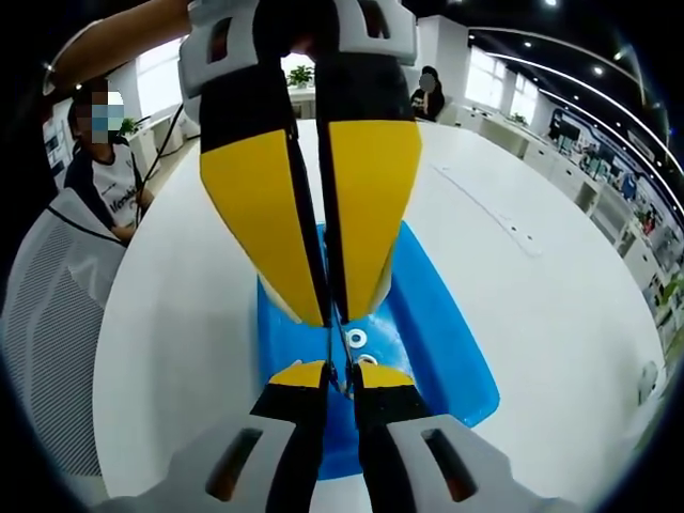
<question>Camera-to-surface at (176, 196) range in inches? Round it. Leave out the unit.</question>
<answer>13</answer>
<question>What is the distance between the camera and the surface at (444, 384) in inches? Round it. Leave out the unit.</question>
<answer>5</answer>
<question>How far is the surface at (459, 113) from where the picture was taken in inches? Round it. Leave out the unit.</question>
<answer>104</answer>
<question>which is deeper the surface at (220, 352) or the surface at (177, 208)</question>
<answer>surface at (177, 208)</answer>
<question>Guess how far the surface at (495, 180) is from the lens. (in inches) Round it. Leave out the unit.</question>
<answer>16</answer>
